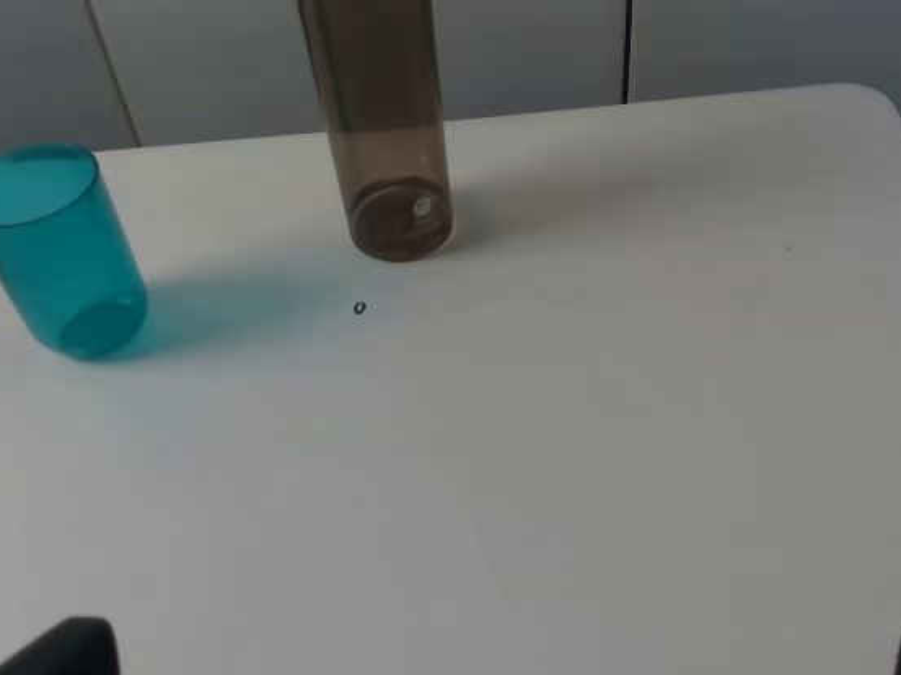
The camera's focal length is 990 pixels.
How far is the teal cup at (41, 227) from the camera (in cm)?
41.0
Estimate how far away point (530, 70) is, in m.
0.67
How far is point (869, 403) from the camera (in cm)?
40.1
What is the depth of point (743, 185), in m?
0.50
